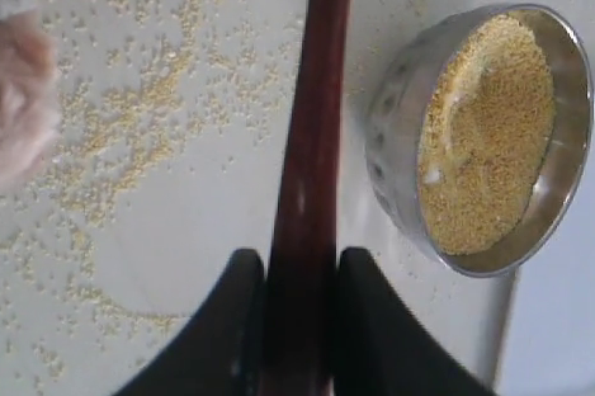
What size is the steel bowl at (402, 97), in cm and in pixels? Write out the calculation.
True span: about 13.3 cm
Edges: (421, 250), (543, 6)
Span in pixels = sqrt((543 - 421)^2 + (250 - 6)^2) = 273 px
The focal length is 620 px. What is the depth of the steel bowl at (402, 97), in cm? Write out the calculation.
Depth = focal length * true span / span in pixels = 620 * 13.3 / 273 = 30.2 cm
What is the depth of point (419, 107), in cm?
27.6
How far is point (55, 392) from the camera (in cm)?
26.5
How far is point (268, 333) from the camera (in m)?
0.105
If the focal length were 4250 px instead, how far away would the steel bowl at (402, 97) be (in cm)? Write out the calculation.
Depth = focal length * true span / span in pixels = 4250 * 13.3 / 273 = 207.1 cm
